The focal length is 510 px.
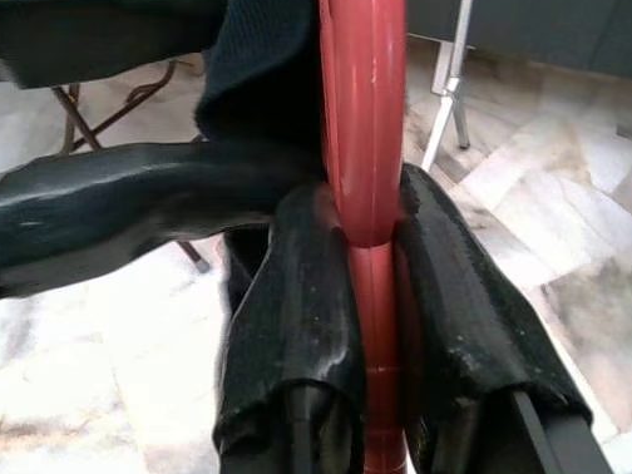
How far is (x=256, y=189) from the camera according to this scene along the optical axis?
0.339 feet

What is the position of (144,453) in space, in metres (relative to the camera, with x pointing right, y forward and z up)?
(-0.297, 0.863, -0.375)

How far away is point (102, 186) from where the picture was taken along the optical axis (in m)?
0.092

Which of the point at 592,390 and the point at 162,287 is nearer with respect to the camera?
the point at 592,390

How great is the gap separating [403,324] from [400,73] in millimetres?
34

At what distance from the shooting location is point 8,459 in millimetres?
855

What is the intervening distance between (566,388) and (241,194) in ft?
0.220

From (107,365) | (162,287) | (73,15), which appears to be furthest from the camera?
(162,287)

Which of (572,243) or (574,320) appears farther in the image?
(572,243)

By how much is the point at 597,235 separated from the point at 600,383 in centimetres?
42.6

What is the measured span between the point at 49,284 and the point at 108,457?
90.1 cm

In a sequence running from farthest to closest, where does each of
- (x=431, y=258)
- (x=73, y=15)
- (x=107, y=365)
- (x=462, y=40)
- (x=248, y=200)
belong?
1. (x=107, y=365)
2. (x=462, y=40)
3. (x=73, y=15)
4. (x=248, y=200)
5. (x=431, y=258)

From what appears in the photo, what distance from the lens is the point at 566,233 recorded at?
1234 mm

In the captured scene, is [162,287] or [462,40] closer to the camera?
[462,40]

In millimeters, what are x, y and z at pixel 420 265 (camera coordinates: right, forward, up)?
(14, 67, -4)

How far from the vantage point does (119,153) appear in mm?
99

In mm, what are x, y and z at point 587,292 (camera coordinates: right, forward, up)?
(594, 1102, -122)

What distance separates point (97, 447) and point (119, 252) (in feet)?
3.018

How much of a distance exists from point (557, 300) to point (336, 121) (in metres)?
1.151

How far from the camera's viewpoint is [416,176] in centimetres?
8.6

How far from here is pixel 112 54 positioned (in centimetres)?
14.1

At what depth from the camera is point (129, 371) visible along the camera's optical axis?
3.154ft

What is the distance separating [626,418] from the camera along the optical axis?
0.907 m
